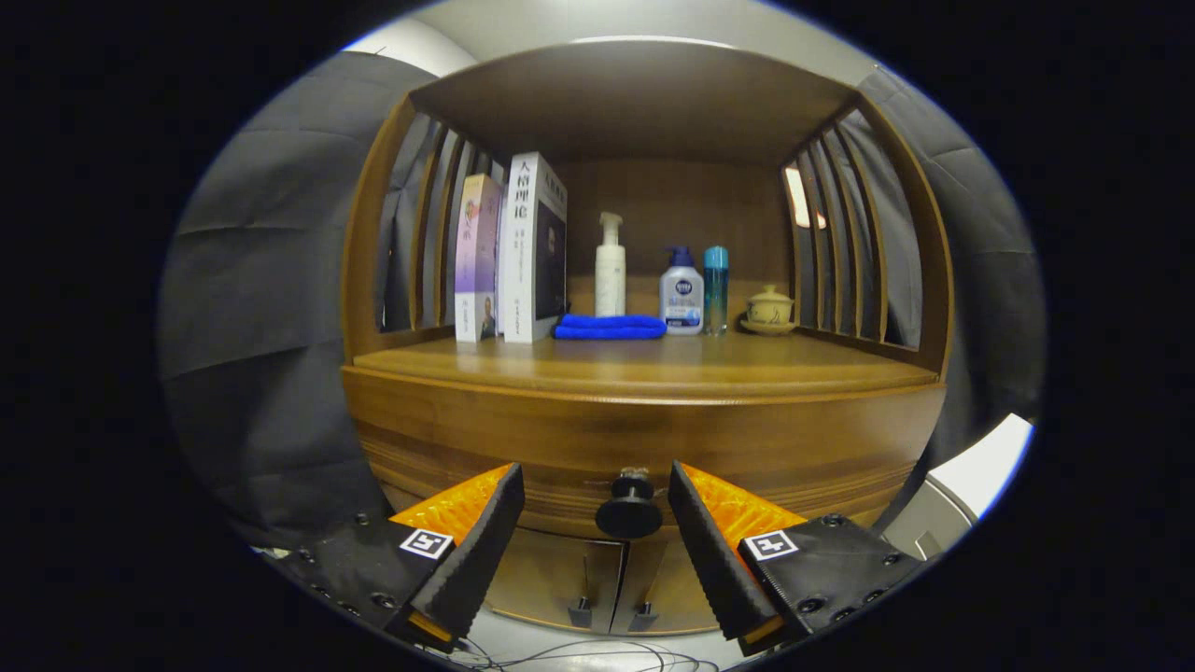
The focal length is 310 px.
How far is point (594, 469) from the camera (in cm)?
18.2
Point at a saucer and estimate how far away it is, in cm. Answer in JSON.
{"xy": [761, 328], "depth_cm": 40.7}
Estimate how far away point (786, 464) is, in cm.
16.8
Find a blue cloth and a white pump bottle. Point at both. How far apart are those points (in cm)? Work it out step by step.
Blue cloth: pixel (628, 328), depth: about 36.1 cm
White pump bottle: pixel (611, 253), depth: about 40.2 cm
Gap in the image plane: about 12.3 cm
Depth gap = 40.2 - 36.1 = 4.1 cm
Distance = sqrt(gap in the image plane^2 + depth gap^2) = sqrt(12.3^2 + 4.1^2) = 13.0 cm
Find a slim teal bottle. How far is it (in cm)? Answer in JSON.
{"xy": [715, 255], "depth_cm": 39.3}
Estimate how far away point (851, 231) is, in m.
0.263
